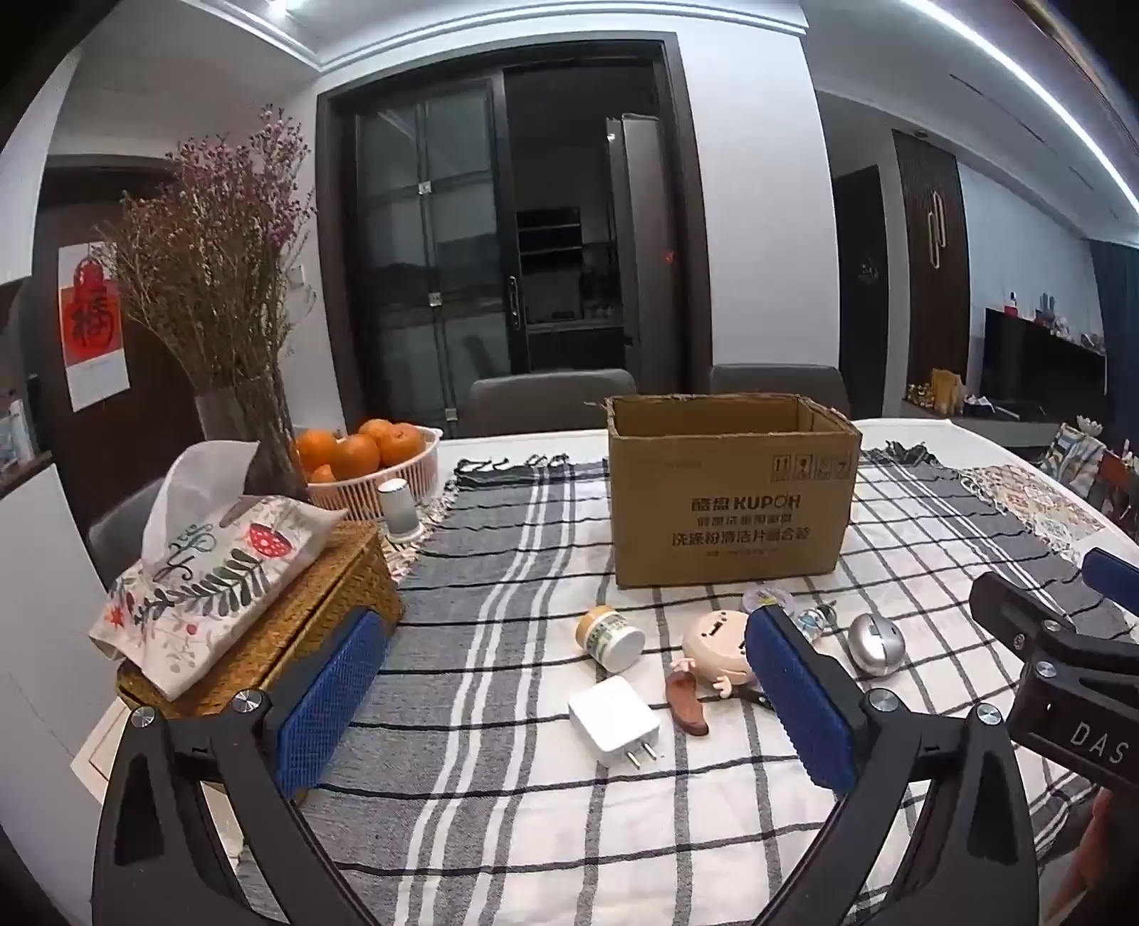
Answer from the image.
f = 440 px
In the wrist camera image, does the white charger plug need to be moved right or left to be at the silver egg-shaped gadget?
Right.

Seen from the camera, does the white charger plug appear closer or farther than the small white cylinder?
Closer.

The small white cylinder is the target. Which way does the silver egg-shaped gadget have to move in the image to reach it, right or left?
Left.

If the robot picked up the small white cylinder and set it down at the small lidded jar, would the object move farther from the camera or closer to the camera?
Closer.

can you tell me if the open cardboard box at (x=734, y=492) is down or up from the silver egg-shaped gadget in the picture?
Up.

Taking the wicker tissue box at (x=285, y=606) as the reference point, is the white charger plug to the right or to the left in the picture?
Right.

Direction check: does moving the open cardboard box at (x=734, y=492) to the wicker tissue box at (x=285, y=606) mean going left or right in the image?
Left.

